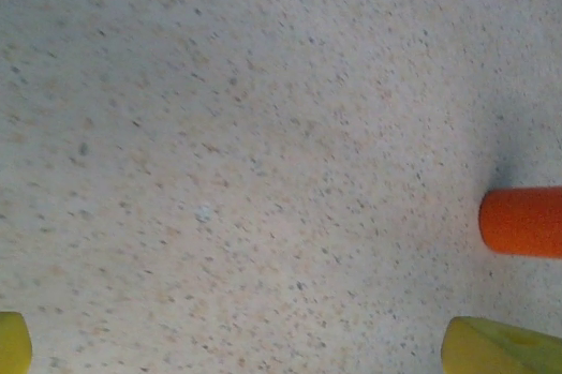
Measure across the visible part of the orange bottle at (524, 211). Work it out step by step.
Real size ≈ 4.9 cm
Endpoints: (524, 188), (524, 255)
Size in pixels = 255 - 188 = 67 px
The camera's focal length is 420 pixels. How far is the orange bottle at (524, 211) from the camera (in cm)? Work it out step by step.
Distance = focal length × real size / size in pixels = 420 × 4.9 / 67 = 30.7 cm
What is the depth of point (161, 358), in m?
0.193
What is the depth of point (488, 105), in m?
0.337
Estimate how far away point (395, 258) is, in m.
0.273
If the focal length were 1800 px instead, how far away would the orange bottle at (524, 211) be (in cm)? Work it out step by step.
Distance = focal length × real size / size in pixels = 1800 × 4.9 / 67 = 131.6 cm
